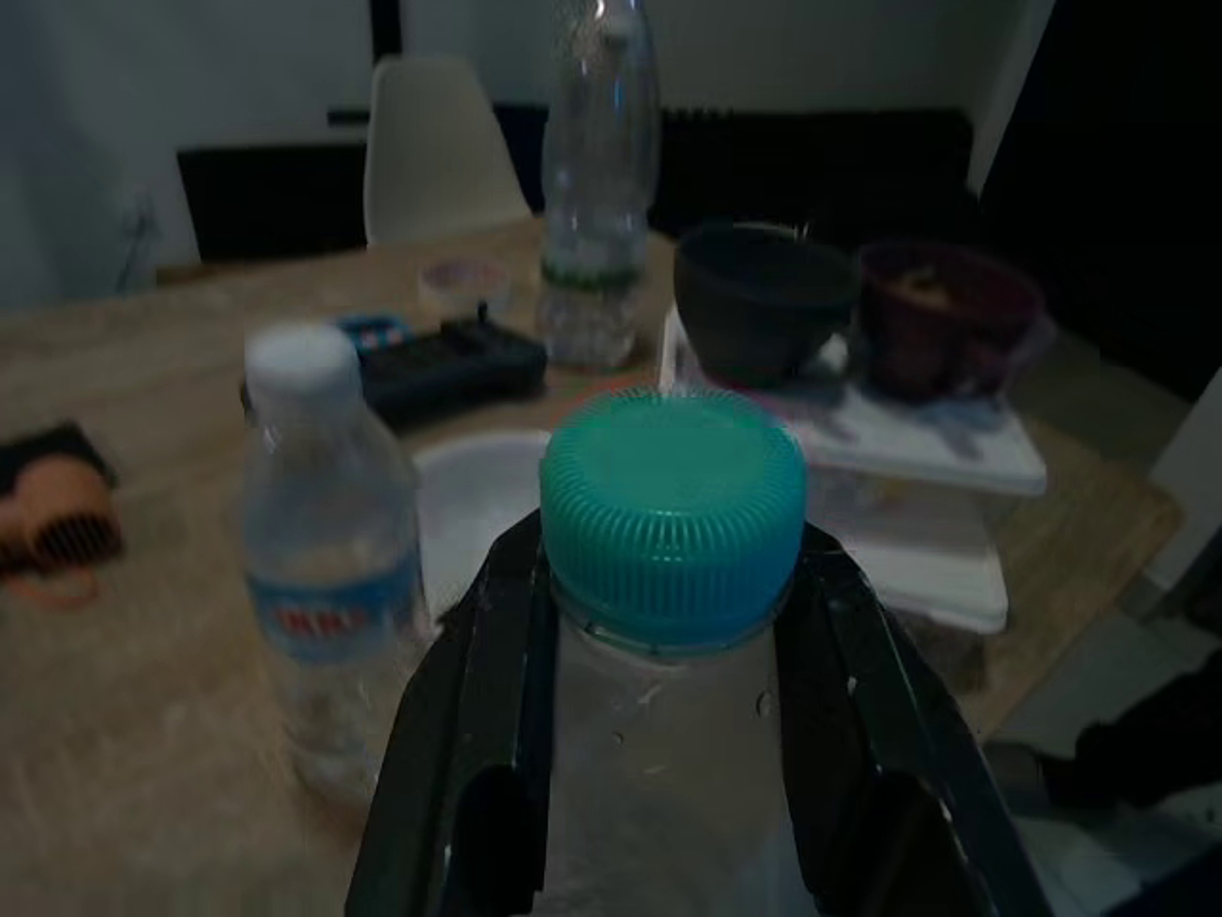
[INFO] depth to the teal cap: 7.4 cm.
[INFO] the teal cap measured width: 2.6 cm.
